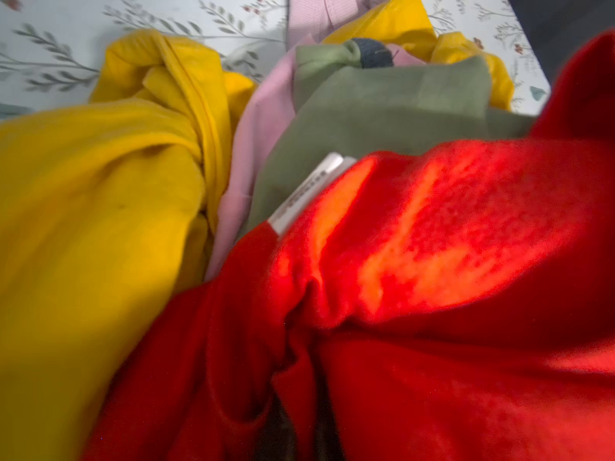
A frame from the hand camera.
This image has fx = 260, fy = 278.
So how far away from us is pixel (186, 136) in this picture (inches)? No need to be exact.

4 inches.

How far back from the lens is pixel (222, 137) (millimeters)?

107 millimeters.

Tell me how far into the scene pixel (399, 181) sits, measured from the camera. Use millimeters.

62 millimeters.

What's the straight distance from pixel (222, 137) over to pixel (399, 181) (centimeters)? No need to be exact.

8 centimeters.

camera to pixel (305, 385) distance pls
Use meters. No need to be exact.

0.06 meters.

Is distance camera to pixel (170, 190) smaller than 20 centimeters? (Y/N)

Y.

